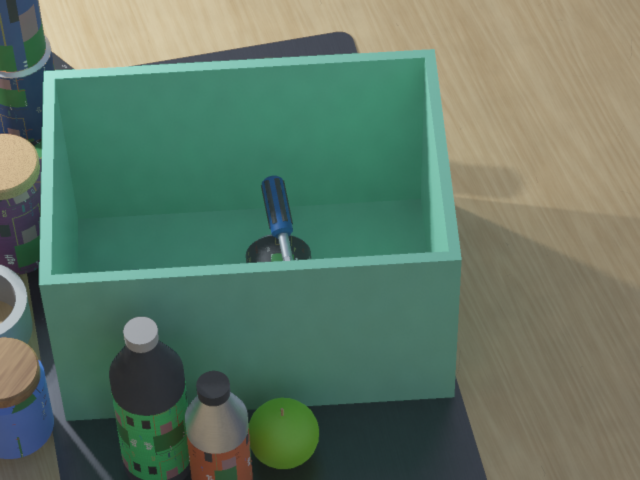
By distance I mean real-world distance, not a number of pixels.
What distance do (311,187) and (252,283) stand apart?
0.309 meters

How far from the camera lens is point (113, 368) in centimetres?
199.2

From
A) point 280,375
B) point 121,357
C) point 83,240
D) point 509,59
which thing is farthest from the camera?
point 509,59

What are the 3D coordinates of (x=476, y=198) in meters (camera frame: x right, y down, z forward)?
(0.164, -0.044, 2.313)

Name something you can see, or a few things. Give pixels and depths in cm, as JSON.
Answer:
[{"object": "screwdriver", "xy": [278, 212], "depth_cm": 217.8}]

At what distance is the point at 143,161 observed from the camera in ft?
7.324

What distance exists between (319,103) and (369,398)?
0.970 feet

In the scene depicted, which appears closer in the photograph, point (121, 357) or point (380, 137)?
point (121, 357)

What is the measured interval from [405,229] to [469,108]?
0.186m

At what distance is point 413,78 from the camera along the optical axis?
215.9 centimetres

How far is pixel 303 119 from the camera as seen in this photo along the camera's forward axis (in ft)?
7.207

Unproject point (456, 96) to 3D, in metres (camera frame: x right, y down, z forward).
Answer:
(0.149, -0.157, 2.402)

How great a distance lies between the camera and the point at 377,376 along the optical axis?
2119mm

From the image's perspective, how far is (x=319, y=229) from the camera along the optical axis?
2.284 m

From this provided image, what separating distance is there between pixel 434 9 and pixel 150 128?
0.442 metres

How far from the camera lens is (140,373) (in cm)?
196.8

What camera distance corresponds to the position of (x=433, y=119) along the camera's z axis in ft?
6.847

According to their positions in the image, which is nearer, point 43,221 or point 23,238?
point 43,221
